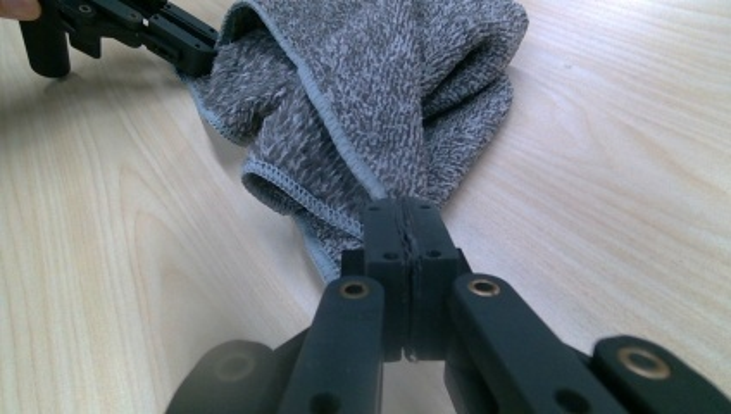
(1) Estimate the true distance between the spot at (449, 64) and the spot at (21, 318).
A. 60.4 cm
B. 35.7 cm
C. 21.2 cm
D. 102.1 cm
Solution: C
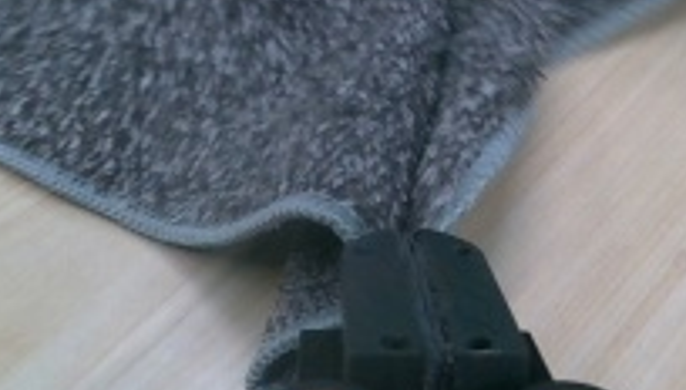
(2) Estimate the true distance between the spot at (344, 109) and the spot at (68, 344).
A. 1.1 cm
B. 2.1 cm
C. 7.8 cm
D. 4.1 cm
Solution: C
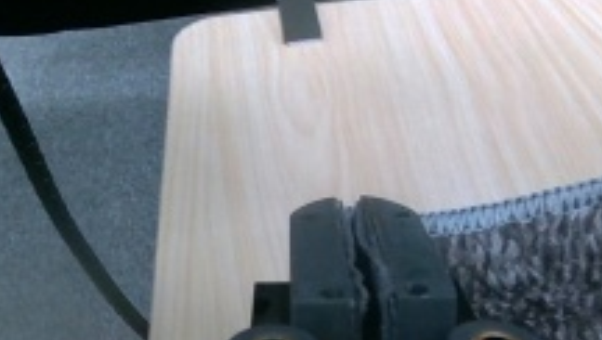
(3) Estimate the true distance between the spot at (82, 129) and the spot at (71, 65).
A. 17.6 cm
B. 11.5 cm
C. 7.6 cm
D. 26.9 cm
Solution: D
